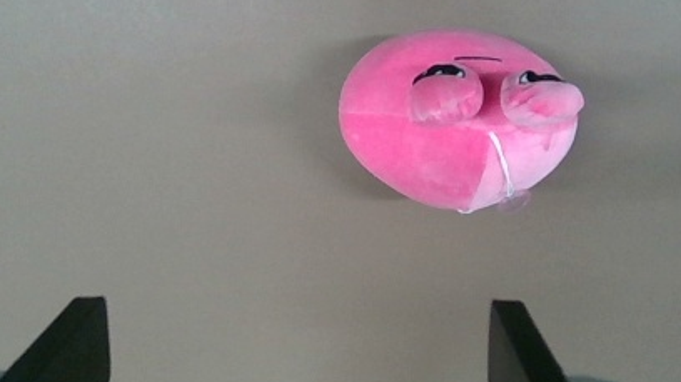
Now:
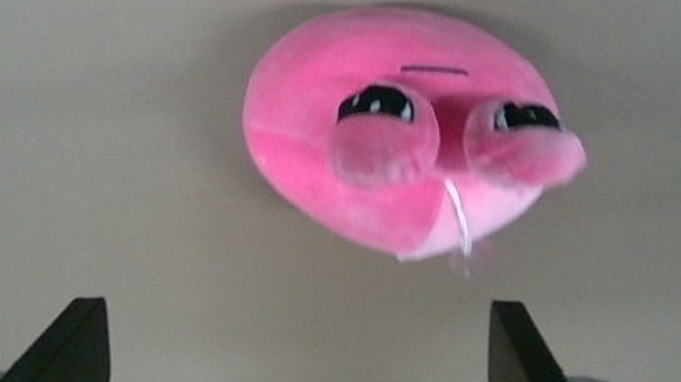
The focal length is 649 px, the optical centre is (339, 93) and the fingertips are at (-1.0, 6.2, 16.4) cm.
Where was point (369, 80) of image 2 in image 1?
[433, 64]
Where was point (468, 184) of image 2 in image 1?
[506, 135]
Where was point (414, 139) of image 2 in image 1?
[466, 86]
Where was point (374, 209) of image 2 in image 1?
[440, 162]
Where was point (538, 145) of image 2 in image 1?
[549, 89]
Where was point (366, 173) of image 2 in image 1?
[435, 110]
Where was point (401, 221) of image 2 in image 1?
[460, 170]
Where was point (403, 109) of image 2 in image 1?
[457, 73]
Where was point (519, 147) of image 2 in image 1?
[536, 91]
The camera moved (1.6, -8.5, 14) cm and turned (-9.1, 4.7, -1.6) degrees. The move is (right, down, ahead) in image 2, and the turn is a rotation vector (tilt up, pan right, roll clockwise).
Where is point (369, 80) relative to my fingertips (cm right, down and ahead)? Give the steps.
In image 1: (433, 64)
Lens distortion: small
With the camera's turn undone = (433, 64) rotated by (9.1, -4.7, 1.6) degrees = (383, -38)
Parallax in y = -38 − 80 = -118 px
Pixels from centre = -38 − 93 = -131 px
Depth = (focal length × move down − pixels from centre × move ahead) ÷ parallax = (649 × (-8.5) − (-131) × 14) ÷ (-118) = (-5516.5 − (-1834)) ÷ (-118) = -3682.5 ÷ (-118) = 31.2 cm
Right of the camera = (x − centre x) × depth ÷ focal length = (369 − 339) × 31.2 ÷ 649 = 1.4 cm
Down from the camera = (y − centre y) × depth ÷ focal length = (80 − 93) × 31.2 ÷ 649 = -0.6 cm
Offset = (right, down, depth) − fingertips = (1.4, -0.6, 31.2) − (-1.0, 6.2, 16.4) = (2.4, -6.8, 14.8) cm
Would the fingertips close on that exact spot? no
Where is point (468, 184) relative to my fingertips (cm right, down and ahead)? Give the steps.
In image 1: (506, 135)
Lens distortion: small
With the camera's turn undone = (506, 135) rotated by (9.1, -4.7, 1.6) degrees = (451, 36)
Parallax in y = 36 − 184 = -148 px
Pixels from centre = 36 − 93 = -57 px
Depth = (focal length × move down − pixels from centre × move ahead) ÷ parallax = (649 × (-8.5) − (-57) × 14) ÷ (-148) = (-5516.5 − (-798)) ÷ (-148) = -4718.5 ÷ (-148) = 31.9 cm
Right of the camera = (x − centre x) × depth ÷ focal length = (468 − 339) × 31.9 ÷ 649 = 6.3 cm
Down from the camera = (y − centre y) × depth ÷ focal length = (184 − 93) × 31.9 ÷ 649 = 4.5 cm
Offset = (right, down, depth) − fingertips = (6.3, 4.5, 31.9) − (-1.0, 6.2, 16.4) = (7.3, -1.7, 15.5) cm
Would the fingertips close on that exact spot? no
